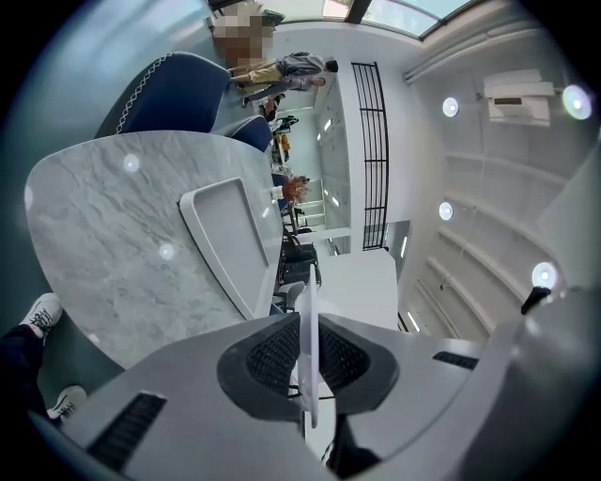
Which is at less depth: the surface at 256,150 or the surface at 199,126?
surface at 199,126
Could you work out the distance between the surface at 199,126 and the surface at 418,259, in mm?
6847
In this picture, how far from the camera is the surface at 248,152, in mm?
562
